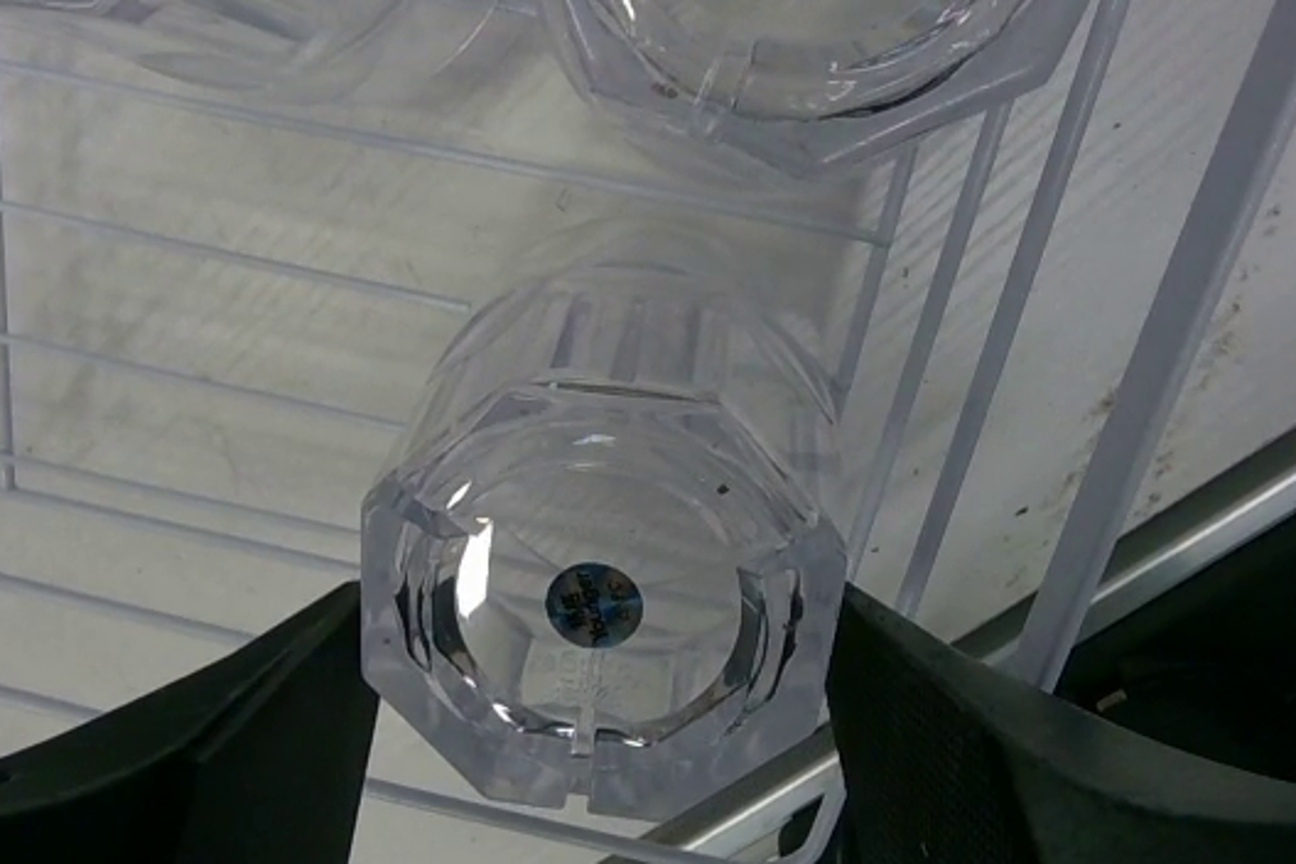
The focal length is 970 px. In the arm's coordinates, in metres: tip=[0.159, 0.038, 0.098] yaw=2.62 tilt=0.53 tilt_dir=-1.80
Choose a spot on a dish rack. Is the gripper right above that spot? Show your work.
Dish rack: pixel (197, 376)
Spot straight below the gripper: (597, 583)
Offset right in the image ~ -0.119 m
Offset up in the image ~ 0.003 m
Image right, in the arm's axes = (cos(yaw), sin(yaw)) = (cos(2.62), sin(2.62)) = (-0.867, 0.498)
Image up, in the arm's axes = (-sin(yaw), cos(yaw)) = (-0.498, -0.867)
Move = offset right * image right + offset up * image up = -0.119 * (-0.867, 0.498) + 0.003 * (-0.498, -0.867) = (0.102, -0.062) m
New position = tip + move = (0.159, 0.038) + (0.102, -0.062) = (0.261, -0.024) m
Distance to move = sqrt(0.102**2 + (-0.062)**2) = 0.119 m
Lined up (within 0.02 m)? 0.119 >= 0.02, so no
